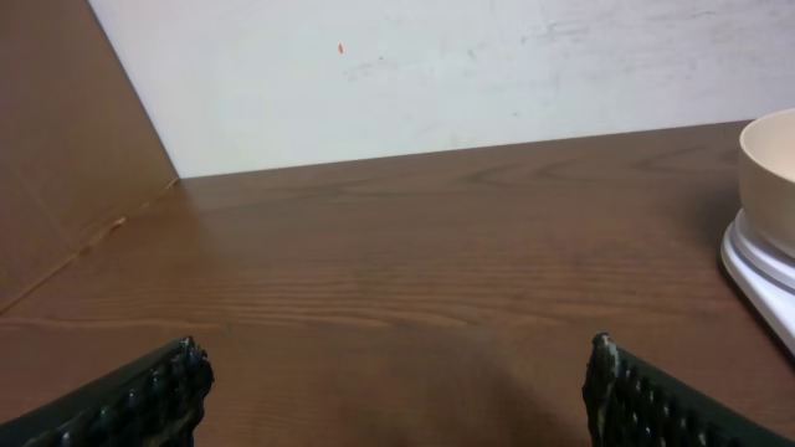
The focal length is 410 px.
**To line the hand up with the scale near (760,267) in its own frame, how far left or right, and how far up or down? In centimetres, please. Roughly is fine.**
24 centimetres right / 7 centimetres down

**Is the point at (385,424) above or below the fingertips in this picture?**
below

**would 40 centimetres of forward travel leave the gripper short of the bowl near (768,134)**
no

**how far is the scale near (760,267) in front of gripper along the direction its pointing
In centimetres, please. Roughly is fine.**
16 centimetres

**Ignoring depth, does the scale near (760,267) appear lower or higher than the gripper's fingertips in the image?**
higher

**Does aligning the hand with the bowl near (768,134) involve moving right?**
yes

